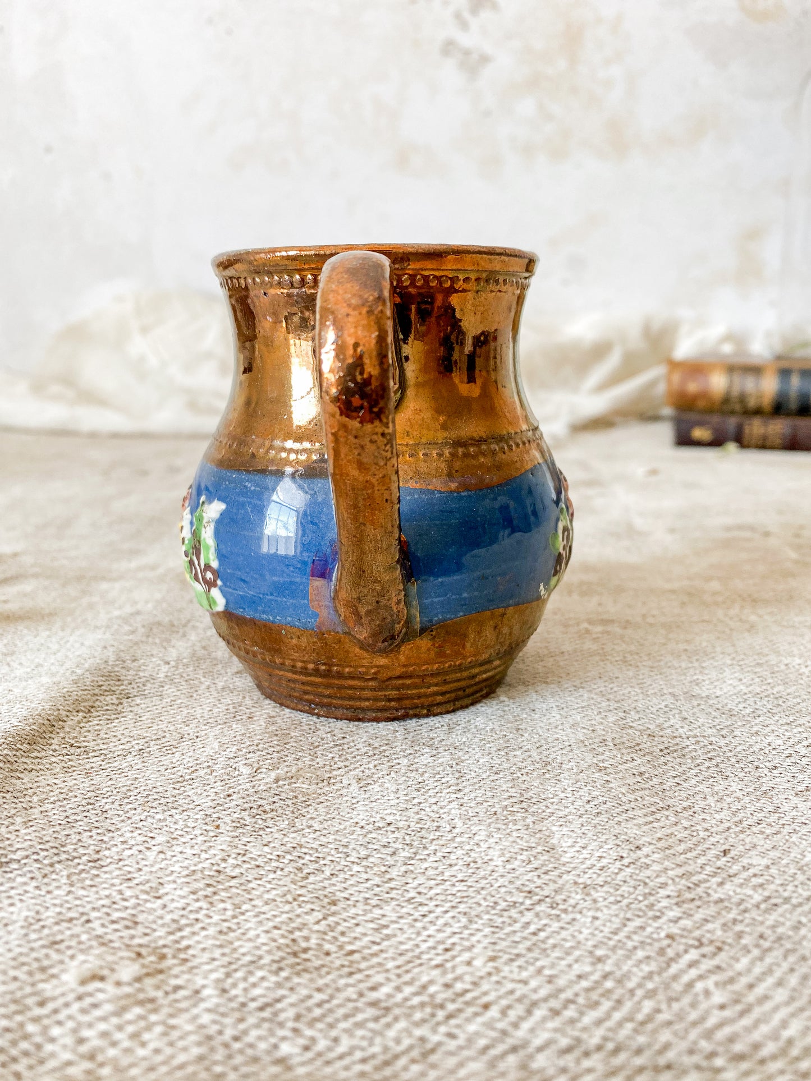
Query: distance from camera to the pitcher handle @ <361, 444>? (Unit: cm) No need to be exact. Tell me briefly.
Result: The pitcher handle @ <361, 444> appears at a camera distance of 33 cm.
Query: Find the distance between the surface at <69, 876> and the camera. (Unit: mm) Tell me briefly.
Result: The distance between the lens and the surface at <69, 876> is 332 mm.
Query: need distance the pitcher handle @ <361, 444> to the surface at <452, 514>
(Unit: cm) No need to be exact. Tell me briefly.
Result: Straight-line distance, the pitcher handle @ <361, 444> to the surface at <452, 514>: 5 cm.
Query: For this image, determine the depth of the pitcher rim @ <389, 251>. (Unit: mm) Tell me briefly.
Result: Looking through the camera, the pitcher rim @ <389, 251> is about 352 mm away.
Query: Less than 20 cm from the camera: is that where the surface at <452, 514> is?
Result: No.
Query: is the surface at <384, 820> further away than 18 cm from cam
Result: Yes.
